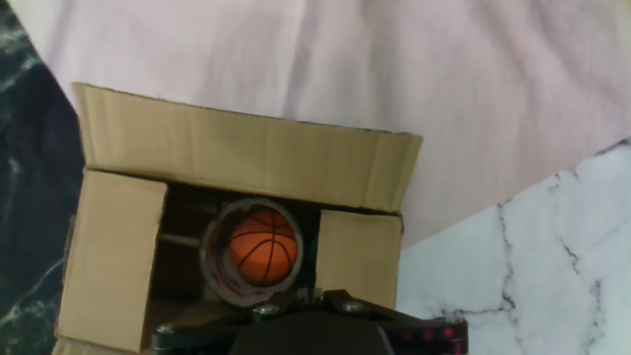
Judging by the image, how wide do you think the small basketball is? Answer in centimeters. Answer in JSON.
Answer:
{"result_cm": 5.5}
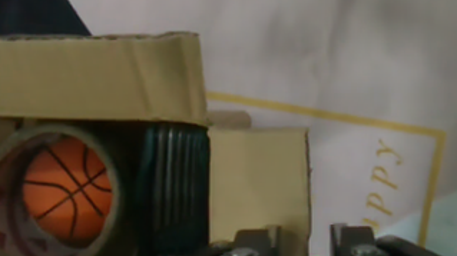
Judging by the image, how wide do you think the small orange basketball is? Answer in centimeters. Answer in JSON.
Answer:
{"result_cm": 5.7}
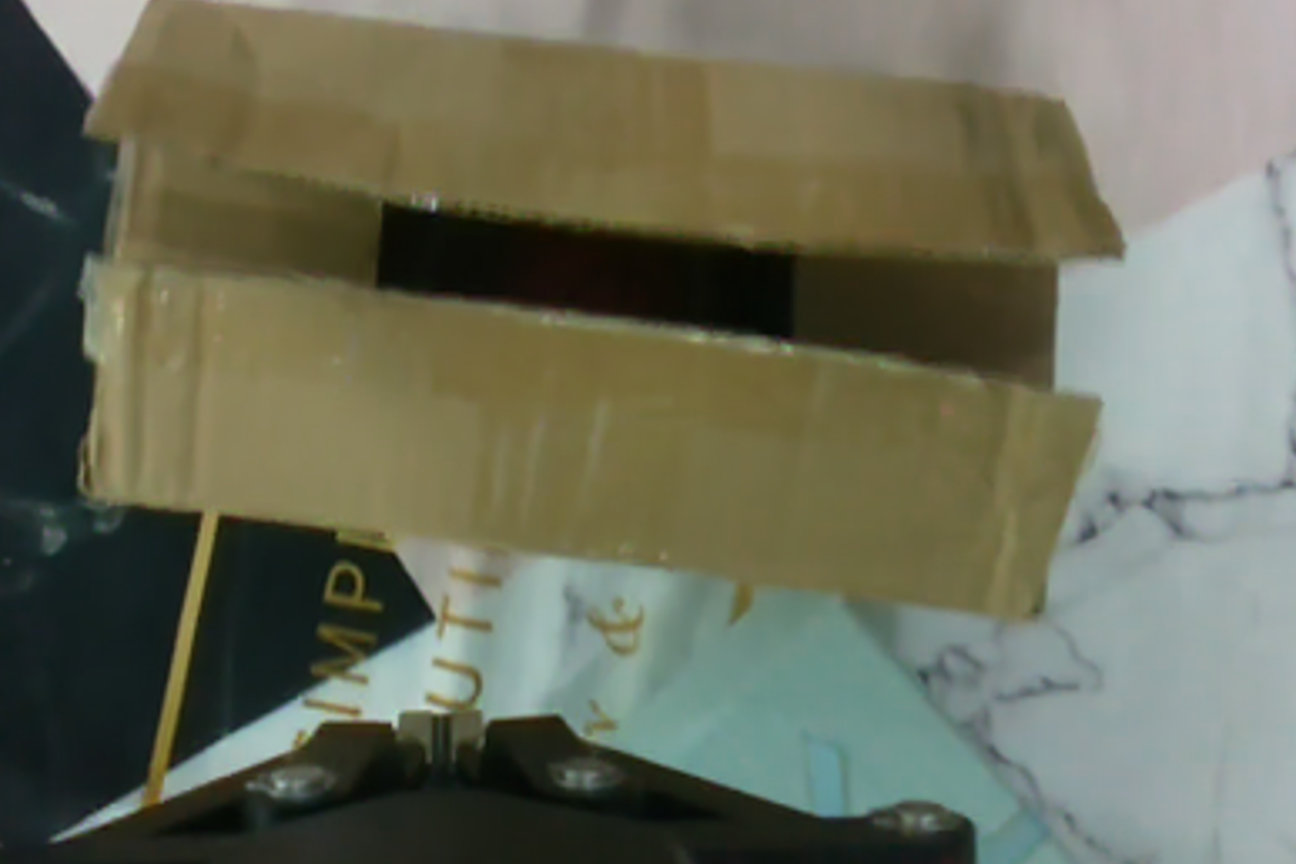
Judging by the image, how wide do you think the box is? Answer in centimeters. Answer in JSON.
Answer:
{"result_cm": 11.2}
